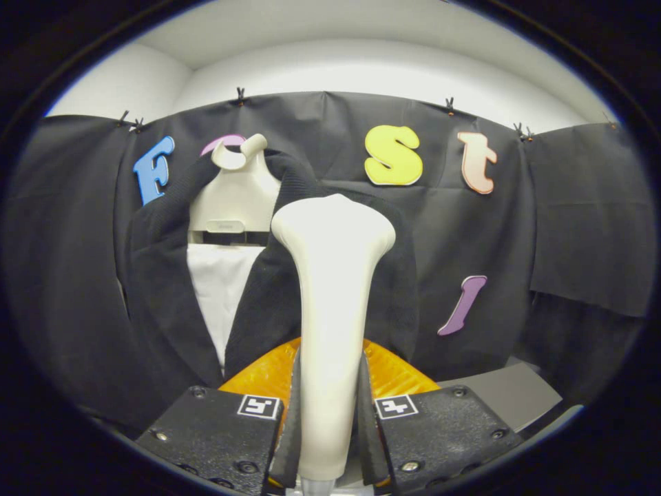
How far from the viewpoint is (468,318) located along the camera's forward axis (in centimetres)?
75.3

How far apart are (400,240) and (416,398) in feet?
0.643

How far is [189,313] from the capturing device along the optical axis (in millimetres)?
204

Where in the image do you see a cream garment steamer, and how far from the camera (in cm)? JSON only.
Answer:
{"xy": [330, 303], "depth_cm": 11.6}

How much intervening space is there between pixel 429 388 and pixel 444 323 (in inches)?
31.81

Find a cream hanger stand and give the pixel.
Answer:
[237, 193]

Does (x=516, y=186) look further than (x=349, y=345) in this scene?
Yes

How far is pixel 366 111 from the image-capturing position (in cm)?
62.2

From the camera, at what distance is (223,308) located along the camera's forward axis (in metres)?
0.215

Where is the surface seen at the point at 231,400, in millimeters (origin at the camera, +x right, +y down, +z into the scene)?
(-37, 64, 59)

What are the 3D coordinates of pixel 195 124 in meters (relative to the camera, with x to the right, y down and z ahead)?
(-0.507, -0.542, 0.611)

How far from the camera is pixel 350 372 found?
0.100m

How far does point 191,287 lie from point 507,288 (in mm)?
1012

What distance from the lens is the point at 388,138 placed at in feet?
2.070

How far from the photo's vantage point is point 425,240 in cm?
66.7

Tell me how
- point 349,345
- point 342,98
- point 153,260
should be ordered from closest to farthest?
point 349,345
point 153,260
point 342,98

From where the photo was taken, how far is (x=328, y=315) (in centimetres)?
11.3

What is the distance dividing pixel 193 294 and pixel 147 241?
90mm

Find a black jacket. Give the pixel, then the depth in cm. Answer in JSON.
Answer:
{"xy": [162, 289], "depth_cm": 19.4}
